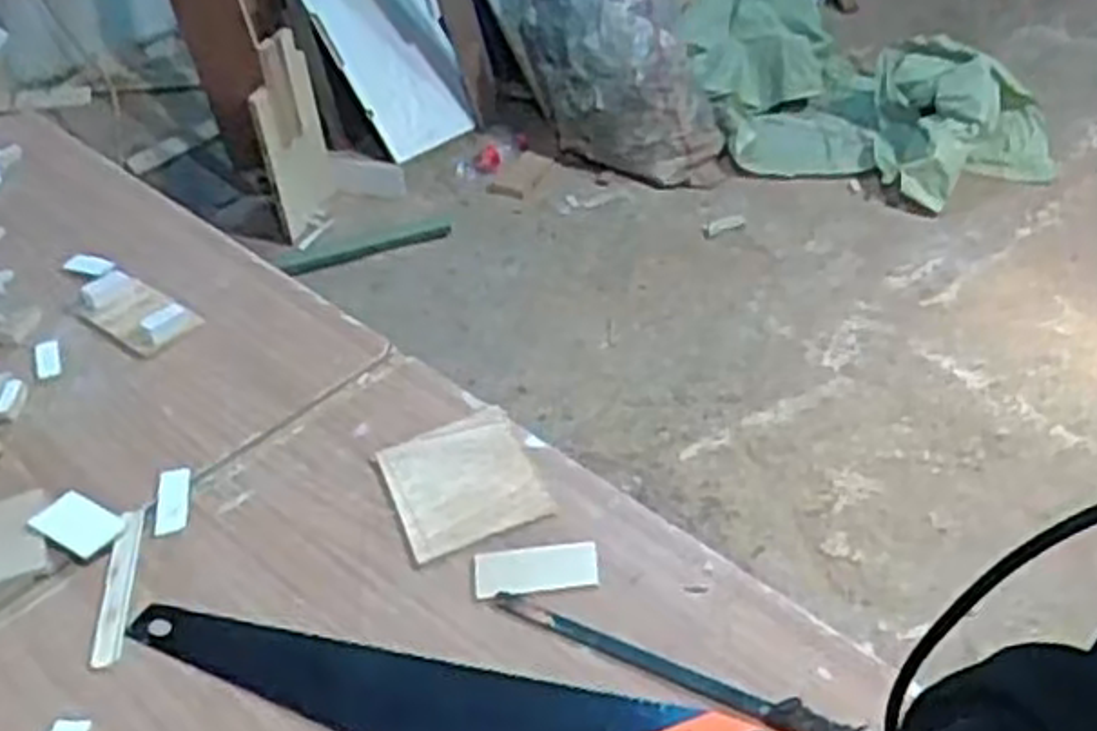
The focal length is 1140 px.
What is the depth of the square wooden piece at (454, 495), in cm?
97.1
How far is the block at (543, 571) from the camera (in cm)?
89.3
